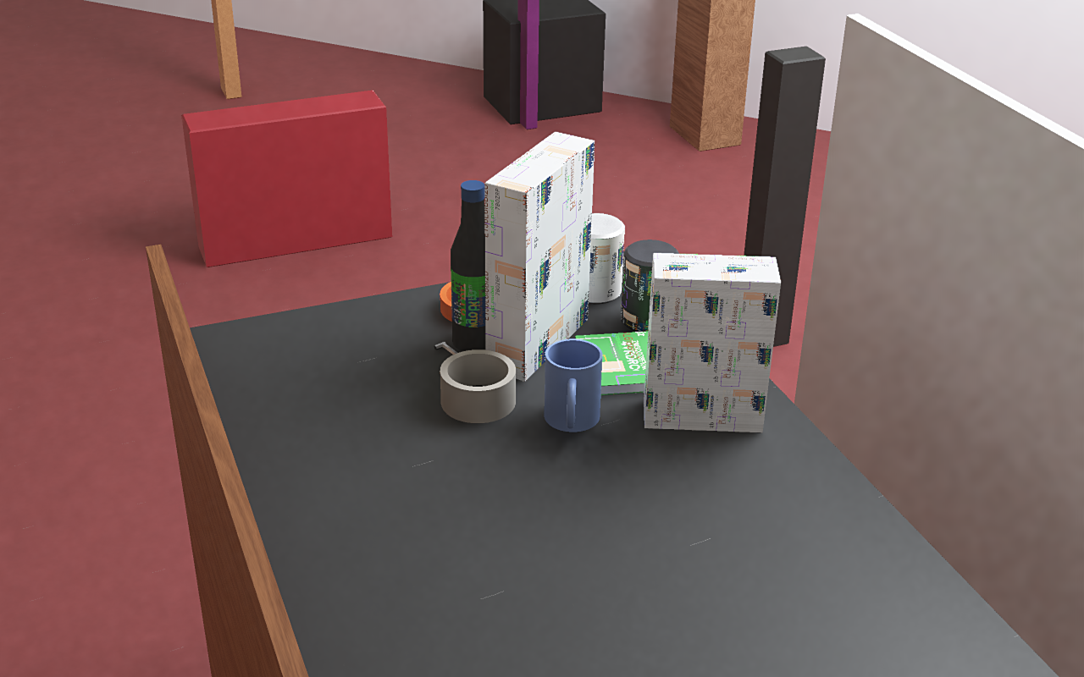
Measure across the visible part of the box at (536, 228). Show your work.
Physical span ≈ 29.8 cm
Edge pixels: (531, 374), (540, 142)
Span in pixels = √((540 − 531)² + (374 − 142)²) = 232 px
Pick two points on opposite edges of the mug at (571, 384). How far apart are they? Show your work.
Physical span ≈ 6.7 cm
Edge pixels: (544, 384), (600, 386)
Span in pixels = √((600 − 544)² + (386 − 384)²) = 56 px
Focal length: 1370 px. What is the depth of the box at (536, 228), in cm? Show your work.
Depth = focal length × physical span / span in pixels = 1370 × 29.8 / 232 = 176.0 cm
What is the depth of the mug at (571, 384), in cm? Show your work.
Depth = focal length × physical span / span in pixels = 1370 × 6.7 / 56 = 163.9 cm
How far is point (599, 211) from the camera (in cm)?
392.8
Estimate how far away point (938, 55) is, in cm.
419.2
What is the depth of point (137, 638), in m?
2.441
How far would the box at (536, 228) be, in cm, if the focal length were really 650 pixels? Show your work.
Depth = focal length × physical span / span in pixels = 650 × 29.8 / 232 = 83.5 cm
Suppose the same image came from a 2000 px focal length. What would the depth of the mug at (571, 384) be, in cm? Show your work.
Depth = focal length × physical span / span in pixels = 2000 × 6.7 / 56 = 239.3 cm
